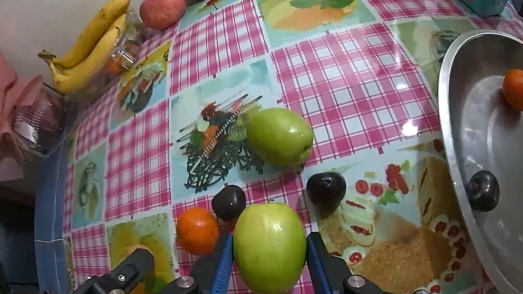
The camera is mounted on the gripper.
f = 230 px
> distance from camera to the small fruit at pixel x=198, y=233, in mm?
157 mm
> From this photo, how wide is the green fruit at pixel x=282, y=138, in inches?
1.8 in
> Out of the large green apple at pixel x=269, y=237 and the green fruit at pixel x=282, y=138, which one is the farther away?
the green fruit
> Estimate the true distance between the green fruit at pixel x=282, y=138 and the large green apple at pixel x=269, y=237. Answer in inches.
2.8 in
